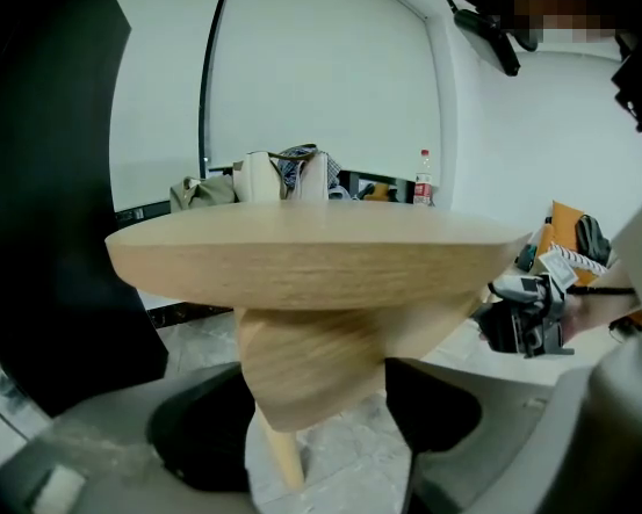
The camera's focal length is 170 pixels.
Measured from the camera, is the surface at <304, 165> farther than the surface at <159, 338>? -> yep
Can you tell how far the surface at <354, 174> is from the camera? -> 106.3 centimetres
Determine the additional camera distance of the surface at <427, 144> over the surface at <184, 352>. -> 73.6 centimetres
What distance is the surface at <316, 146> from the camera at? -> 65.2 centimetres
